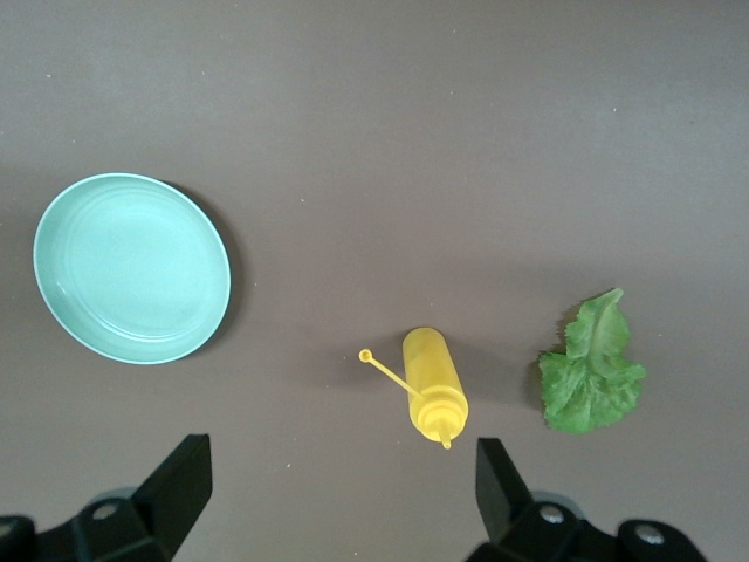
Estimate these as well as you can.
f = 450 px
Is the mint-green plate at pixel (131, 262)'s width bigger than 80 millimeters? yes
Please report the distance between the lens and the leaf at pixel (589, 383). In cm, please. 49.9 centimeters
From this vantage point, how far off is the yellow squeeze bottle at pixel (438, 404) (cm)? 35.3 centimeters
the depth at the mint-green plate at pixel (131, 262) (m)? 0.474 meters
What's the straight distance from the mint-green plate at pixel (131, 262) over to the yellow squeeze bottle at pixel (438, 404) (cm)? 34.9 centimeters
